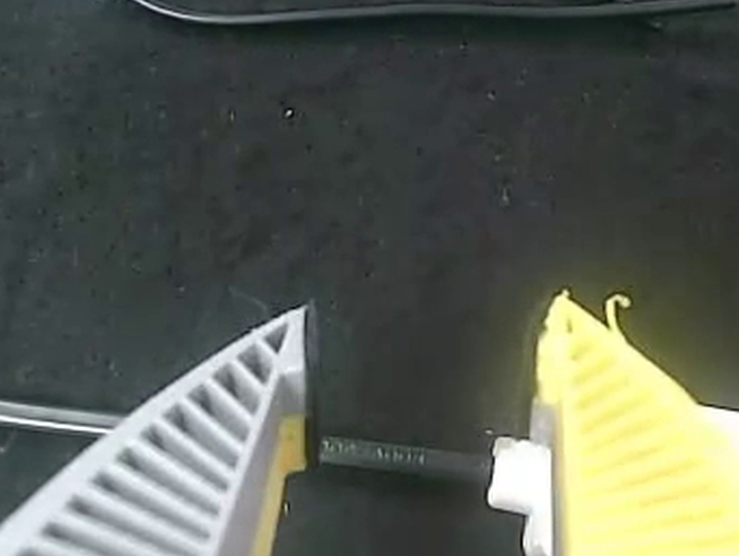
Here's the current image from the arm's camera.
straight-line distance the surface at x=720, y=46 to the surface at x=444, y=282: 8.2 cm
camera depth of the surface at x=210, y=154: 19.0 cm
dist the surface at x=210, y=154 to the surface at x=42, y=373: 5.0 cm
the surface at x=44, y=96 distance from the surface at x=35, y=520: 12.5 cm
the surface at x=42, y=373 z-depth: 17.5 cm
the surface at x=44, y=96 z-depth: 19.3 cm
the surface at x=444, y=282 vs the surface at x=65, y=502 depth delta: 9.6 cm
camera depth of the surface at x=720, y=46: 20.5 cm
